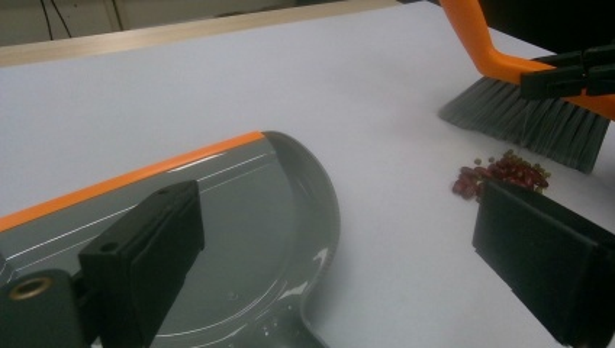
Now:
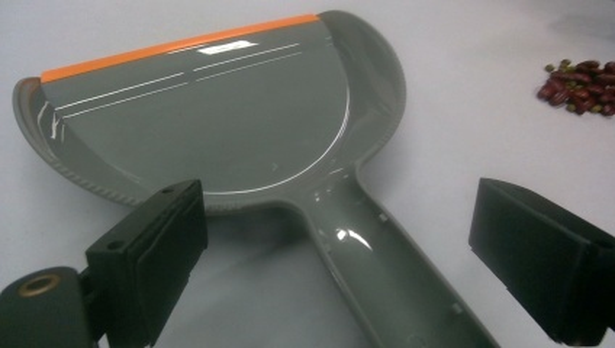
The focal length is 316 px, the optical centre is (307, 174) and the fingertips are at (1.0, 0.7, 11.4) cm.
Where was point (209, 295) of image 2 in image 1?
out of view
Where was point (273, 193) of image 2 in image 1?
[229, 328]
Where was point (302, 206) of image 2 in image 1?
[254, 341]
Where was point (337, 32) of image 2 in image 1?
[281, 149]
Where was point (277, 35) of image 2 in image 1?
[232, 153]
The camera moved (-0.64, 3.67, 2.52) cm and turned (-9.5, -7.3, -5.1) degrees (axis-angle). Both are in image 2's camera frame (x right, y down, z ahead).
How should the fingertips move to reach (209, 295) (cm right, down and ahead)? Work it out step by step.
Match in image 1: out of view, so can't triangulate
Estimated depth ≈ 12.1 cm
Right of the camera = (x − centre x) × depth / focal length = (209 − 307) × 12.1 / 316 = -3.8 cm
Down from the camera = (y − centre y) × depth / focal length = (295 − 174) × 12.1 / 316 = 4.6 cm
Offset = (right, down, depth) − fingertips = (-3.8, 4.6, 12.1) − (1.0, 0.7, 11.4) = (-4.8, 3.9, 0.7) cm
Between the fingers? no
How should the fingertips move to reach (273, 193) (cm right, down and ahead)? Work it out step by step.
Match in image 1: (229, 328)
Lens distortion: small
Without the rotation = (229, 328) rotated by (9.5, 7.3, 5.1) degrees = (264, 260)
Parallax in y = 260 − 193 = 67 px
Pixels from centre = 260 − 174 = 86 px
Depth = (focal length × move down − pixels from centre × move ahead) / parallax = (316 × 3.67 − 86 × 2.52) / 67 = (1159.72 − 216.72) / 67 = 943 / 67 = 14.1 cm
Right of the camera = (x − centre x) × depth / focal length = (273 − 307) × 14.1 / 316 = -1.5 cm
Down from the camera = (y − centre y) × depth / focal length = (193 − 174) × 14.1 / 316 = 0.8 cm
Offset = (right, down, depth) − fingertips = (-1.5, 0.8, 14.1) − (1.0, 0.7, 11.4) = (-2.5, 0.1, 2.7) cm
Between the fingers? no
